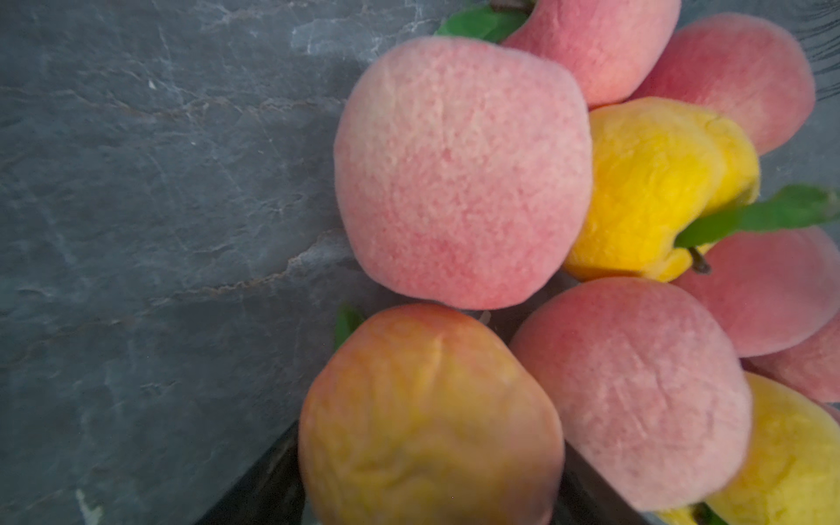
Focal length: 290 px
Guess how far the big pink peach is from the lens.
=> about 0.065 metres
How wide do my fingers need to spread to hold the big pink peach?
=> about 0.069 metres
